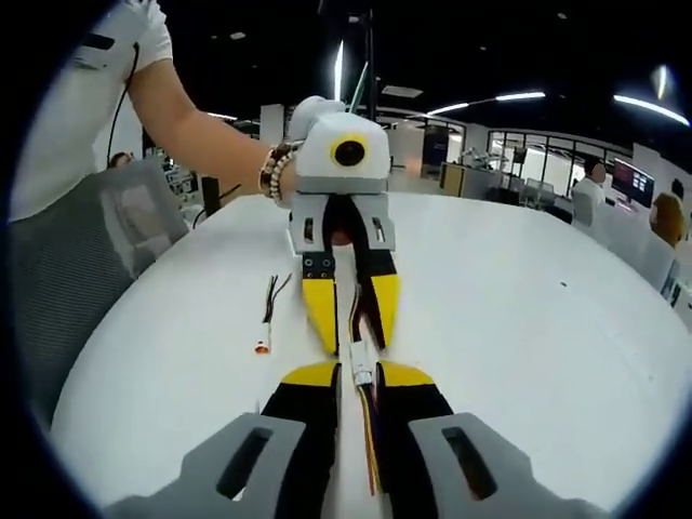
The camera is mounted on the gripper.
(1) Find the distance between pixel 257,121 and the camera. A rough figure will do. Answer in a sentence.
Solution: In camera coordinates, pixel 257,121 has a depth of 5.0 m.
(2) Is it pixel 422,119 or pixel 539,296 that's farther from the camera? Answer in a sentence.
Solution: Ranking pixel 422,119 and pixel 539,296 by depth, the farther comes out as pixel 422,119.
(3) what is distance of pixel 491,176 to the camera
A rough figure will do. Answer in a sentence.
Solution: Pixel 491,176 has a depth from the camera of 4.1 m.
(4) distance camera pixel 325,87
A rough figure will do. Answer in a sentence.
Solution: The range from the camera to pixel 325,87 is 4.2 m.
